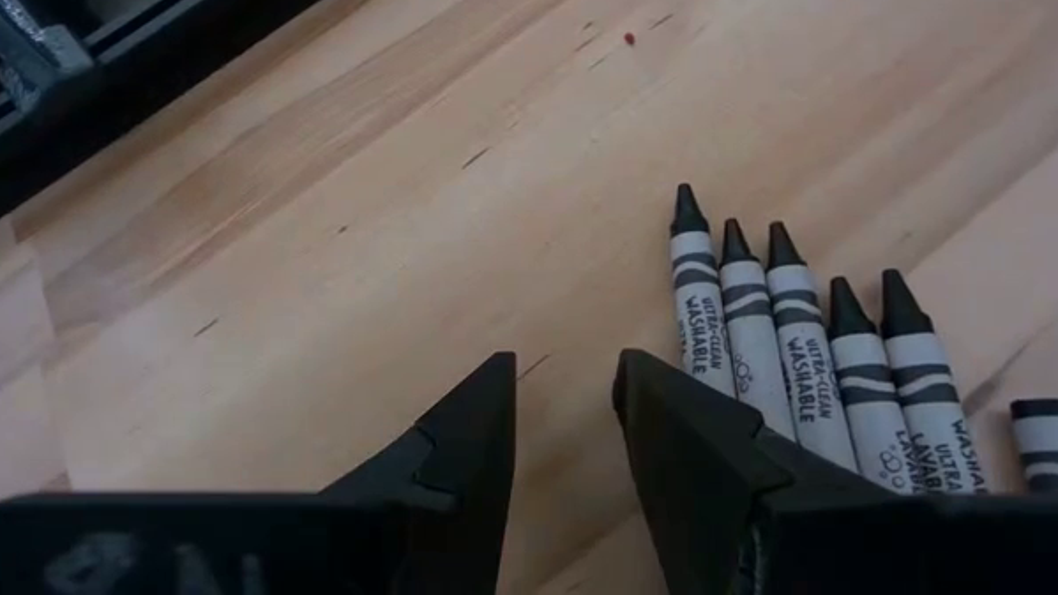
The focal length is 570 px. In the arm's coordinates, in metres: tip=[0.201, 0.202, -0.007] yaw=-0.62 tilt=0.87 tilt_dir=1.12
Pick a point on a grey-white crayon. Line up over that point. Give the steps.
Grey-white crayon: at (755, 345)
Spot straight below the gripper: (584, 389)
Gap right in the image ~ 0.032 m
Gap up in the image ~ 0.005 m
Image right, in the arm's axes = (cos(yaw), sin(yaw)) = (cos(-0.62), sin(-0.62)) = (0.814, -0.581)
Image up, in the arm's axes = (-sin(yaw), cos(yaw)) = (0.581, 0.814)
Move = gap right * image right + gap up * image up = 0.032 * (0.814, -0.581) + 0.005 * (0.581, 0.814) = (0.029, -0.015) m
New position = tip + move = (0.201, 0.202) + (0.029, -0.015) = (0.230, 0.187) m
Length of the move = sqrt(0.029**2 + (-0.015)**2) = 0.033 m
Already lined up (within 0.02 m)? 0.033 >= 0.02, so no
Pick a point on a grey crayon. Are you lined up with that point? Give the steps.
Grey crayon: at (804, 350)
Spot straight below the gripper: (584, 389)
Gap right in the image ~ 0.041 m
Gap up in the image ~ 0.002 m
Image right, in the arm's axes = (cos(yaw), sin(yaw)) = (cos(-0.62), sin(-0.62)) = (0.814, -0.581)
Image up, in the arm's axes = (-sin(yaw), cos(yaw)) = (0.581, 0.814)
Move = gap right * image right + gap up * image up = 0.041 * (0.814, -0.581) + 0.002 * (0.581, 0.814) = (0.035, -0.022) m
New position = tip + move = (0.201, 0.202) + (0.035, -0.022) = (0.236, 0.180) m
Length of the move = sqrt(0.035**2 + (-0.022)**2) = 0.041 m
Lined up (within 0.02 m)? 0.041 >= 0.02, so no
